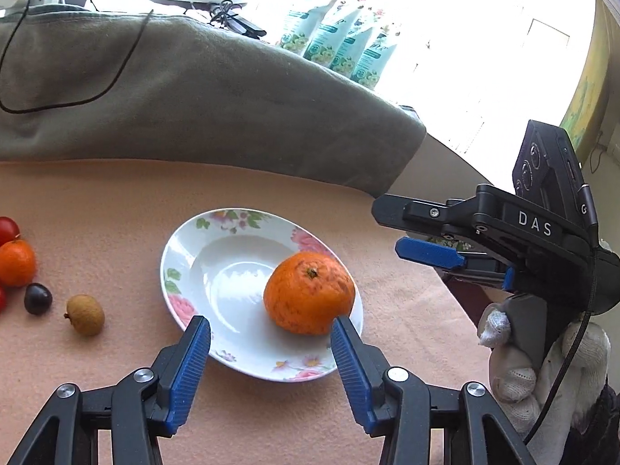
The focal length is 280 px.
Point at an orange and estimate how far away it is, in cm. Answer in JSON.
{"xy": [309, 293], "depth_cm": 19.9}
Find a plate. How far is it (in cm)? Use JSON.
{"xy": [170, 266], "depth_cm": 20.5}
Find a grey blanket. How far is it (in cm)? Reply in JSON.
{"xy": [186, 95], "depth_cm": 26.3}
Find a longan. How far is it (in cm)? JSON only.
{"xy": [85, 314], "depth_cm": 15.3}
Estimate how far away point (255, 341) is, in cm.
20.7
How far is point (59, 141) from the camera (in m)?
0.231
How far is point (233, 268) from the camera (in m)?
0.259
